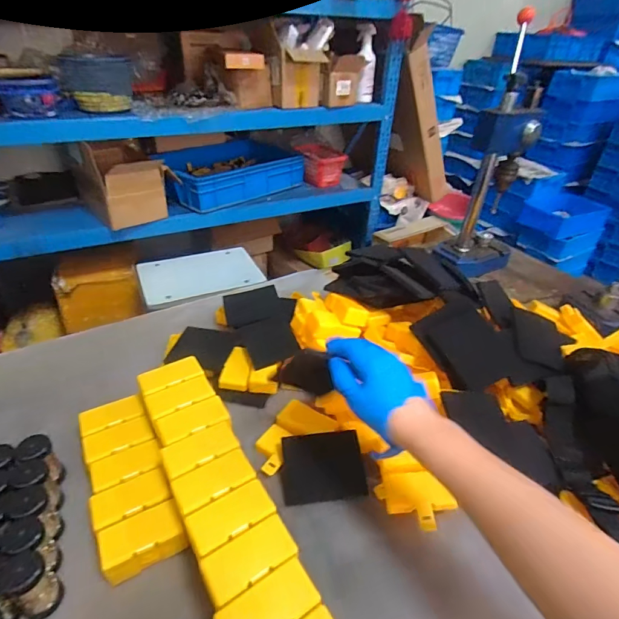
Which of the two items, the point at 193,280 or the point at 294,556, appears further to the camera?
the point at 193,280

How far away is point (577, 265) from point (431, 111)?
3.625ft

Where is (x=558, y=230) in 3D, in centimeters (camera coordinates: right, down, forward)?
(111.9, -35.5, 180.5)

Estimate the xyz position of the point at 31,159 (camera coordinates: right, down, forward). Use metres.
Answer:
(-1.229, -0.663, 1.771)

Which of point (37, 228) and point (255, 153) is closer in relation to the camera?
point (37, 228)

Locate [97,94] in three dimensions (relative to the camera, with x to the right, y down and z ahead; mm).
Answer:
(-563, -570, 1063)

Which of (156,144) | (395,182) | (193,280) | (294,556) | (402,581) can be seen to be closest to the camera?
(294,556)

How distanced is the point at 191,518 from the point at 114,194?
1012mm

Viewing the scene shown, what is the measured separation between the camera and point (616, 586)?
0.834 ft

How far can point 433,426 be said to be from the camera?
357mm

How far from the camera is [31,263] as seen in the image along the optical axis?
1.56 meters

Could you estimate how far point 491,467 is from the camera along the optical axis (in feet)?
1.06

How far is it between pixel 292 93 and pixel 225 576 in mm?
1247

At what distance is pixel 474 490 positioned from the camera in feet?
1.06

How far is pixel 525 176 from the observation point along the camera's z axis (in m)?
1.89

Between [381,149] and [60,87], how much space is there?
40.18 inches

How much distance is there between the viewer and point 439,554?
42.4cm

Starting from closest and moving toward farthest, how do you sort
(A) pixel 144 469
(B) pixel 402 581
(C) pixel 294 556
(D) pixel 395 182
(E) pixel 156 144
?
1. (C) pixel 294 556
2. (B) pixel 402 581
3. (A) pixel 144 469
4. (E) pixel 156 144
5. (D) pixel 395 182

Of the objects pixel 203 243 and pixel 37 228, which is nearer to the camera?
pixel 37 228

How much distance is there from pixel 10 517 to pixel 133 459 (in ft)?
0.40

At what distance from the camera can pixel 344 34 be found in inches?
53.16

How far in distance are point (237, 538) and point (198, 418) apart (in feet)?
0.50

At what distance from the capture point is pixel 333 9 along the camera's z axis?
1159 millimetres
